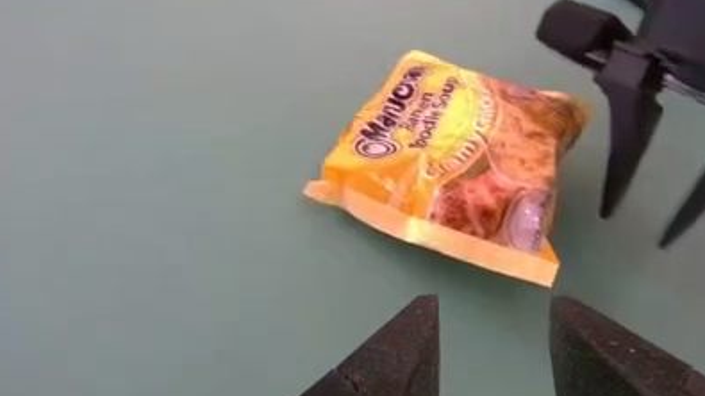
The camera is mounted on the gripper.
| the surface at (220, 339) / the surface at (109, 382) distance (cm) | 3.9 |
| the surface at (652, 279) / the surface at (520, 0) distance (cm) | 28.2 |
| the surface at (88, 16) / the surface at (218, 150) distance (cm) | 11.4 |
